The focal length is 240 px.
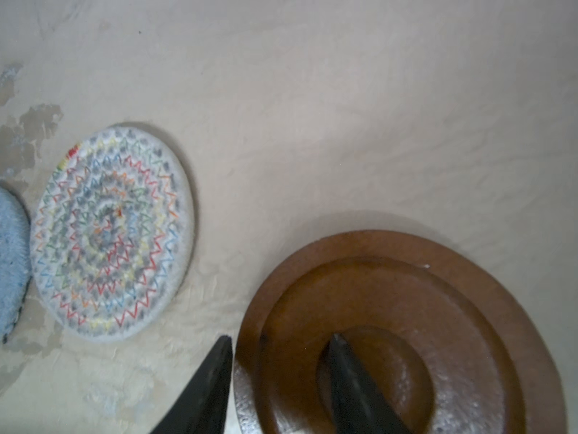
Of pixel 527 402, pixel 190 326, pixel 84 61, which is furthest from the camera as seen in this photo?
pixel 84 61

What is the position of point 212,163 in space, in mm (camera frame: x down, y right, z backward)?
(-25, -39, -122)

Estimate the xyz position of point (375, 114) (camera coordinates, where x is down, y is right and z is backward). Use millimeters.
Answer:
(-41, 37, -106)

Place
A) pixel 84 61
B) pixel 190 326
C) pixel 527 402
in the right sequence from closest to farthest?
pixel 527 402 → pixel 190 326 → pixel 84 61

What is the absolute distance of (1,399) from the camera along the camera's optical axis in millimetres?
141

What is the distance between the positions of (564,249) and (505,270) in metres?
0.019

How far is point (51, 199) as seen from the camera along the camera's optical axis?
137 mm

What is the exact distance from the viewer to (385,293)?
0.297 feet

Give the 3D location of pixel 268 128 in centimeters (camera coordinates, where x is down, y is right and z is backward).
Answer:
(-4.0, -1.0, -11.6)

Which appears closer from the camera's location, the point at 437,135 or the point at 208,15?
the point at 437,135

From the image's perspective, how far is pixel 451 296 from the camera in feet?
0.284

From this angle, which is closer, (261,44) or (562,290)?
(562,290)

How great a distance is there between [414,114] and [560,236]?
0.065 m

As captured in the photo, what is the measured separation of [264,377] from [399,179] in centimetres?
9.2

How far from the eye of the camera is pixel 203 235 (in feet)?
0.395

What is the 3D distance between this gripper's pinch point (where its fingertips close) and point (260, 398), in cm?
1.9

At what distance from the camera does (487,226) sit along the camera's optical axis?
95 millimetres

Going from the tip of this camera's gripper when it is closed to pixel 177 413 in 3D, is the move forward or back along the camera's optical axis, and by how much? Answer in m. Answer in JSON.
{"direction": "back", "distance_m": 0.035}

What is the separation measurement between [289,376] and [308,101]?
4.31 inches

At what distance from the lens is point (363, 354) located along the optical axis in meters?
0.092

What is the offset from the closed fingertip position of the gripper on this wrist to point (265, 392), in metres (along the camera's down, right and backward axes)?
(0.016, -0.005, -0.002)

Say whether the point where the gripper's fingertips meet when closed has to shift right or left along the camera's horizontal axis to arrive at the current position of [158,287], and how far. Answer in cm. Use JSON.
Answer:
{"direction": "left", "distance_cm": 5.8}

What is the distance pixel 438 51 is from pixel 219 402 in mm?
149

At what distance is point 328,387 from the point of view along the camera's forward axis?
0.308 ft

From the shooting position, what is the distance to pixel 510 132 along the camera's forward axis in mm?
95

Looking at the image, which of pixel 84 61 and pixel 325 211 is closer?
pixel 325 211
